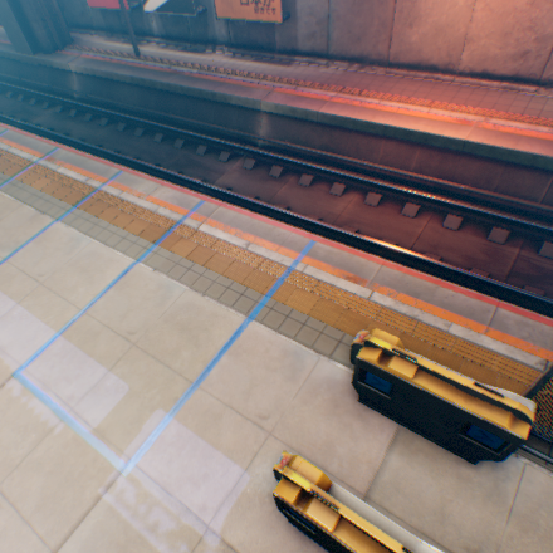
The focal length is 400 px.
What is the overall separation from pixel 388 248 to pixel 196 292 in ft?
14.8

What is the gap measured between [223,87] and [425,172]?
23.7 ft

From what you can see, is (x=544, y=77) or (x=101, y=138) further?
(x=101, y=138)

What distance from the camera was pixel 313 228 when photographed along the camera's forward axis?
34.2ft

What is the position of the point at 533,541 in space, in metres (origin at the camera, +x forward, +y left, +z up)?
(4.94, -3.00, -3.14)

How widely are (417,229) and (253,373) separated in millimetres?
5995

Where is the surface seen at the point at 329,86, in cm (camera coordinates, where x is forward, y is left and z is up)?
(1297, -156, 584)

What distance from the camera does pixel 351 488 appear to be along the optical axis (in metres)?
5.39

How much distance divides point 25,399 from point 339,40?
13214 millimetres

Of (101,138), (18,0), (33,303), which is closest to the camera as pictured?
(33,303)

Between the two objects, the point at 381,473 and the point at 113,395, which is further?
the point at 113,395

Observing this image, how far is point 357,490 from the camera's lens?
17.6 feet

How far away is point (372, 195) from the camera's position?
11079mm

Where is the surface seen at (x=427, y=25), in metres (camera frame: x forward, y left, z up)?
(11.79, -4.01, 6.77)

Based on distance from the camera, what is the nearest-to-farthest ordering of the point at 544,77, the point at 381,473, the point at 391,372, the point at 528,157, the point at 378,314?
the point at 391,372
the point at 381,473
the point at 378,314
the point at 528,157
the point at 544,77

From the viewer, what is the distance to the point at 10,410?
6395mm

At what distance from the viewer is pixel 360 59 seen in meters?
13.3

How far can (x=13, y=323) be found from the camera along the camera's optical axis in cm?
766

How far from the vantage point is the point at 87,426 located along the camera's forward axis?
614 centimetres

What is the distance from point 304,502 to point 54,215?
9264 mm

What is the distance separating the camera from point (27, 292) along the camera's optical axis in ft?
26.9

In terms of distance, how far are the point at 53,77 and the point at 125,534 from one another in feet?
65.3

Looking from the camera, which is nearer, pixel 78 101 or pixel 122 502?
pixel 122 502
